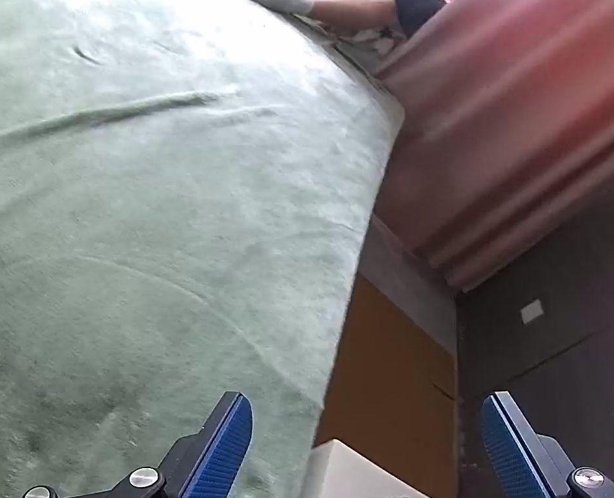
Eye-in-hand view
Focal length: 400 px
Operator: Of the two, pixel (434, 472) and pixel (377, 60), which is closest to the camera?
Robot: Pixel (434, 472).
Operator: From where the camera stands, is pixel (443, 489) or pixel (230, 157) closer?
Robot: Pixel (230, 157).
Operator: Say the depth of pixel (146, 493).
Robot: 6.7 centimetres.
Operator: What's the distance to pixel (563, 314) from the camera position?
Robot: 113.7 centimetres.
